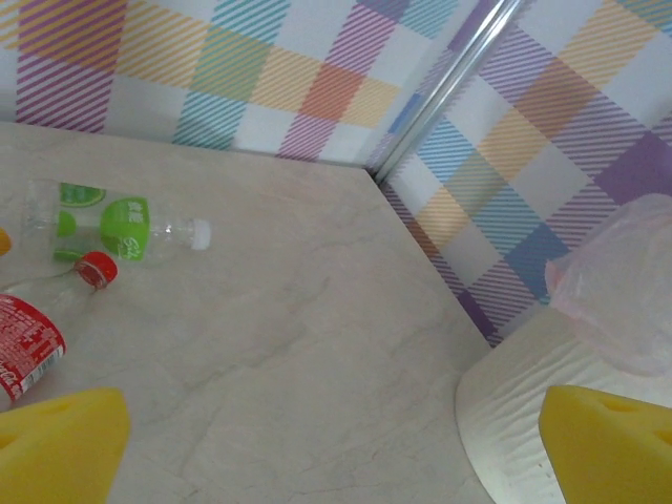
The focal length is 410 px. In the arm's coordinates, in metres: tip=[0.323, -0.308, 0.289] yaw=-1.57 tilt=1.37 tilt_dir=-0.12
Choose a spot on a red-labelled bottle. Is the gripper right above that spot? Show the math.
Red-labelled bottle: at (38, 309)
Where the gripper would land: below the picture
Gap right in the picture ≈ -0.113 m
Gap up in the picture ≈ 0.145 m
Picture right, in the arm's axes = (cos(yaw), sin(yaw)) = (cos(-1.57), sin(-1.57)) = (0.001, -1.000)
Picture up, in the arm's axes = (-sin(yaw), cos(yaw)) = (1.000, 0.001)
Move = gap right × picture right + gap up × picture up = -0.113 × (0.001, -1.000) + 0.145 × (1.000, 0.001) = (0.145, 0.113) m
Target = tip + move = (0.323, -0.308) + (0.145, 0.113) = (0.468, -0.195) m
Distance to move = √(0.145² + 0.113²) = 0.184 m
Lined up (within 0.02 m)? 0.184 ≥ 0.02, so no
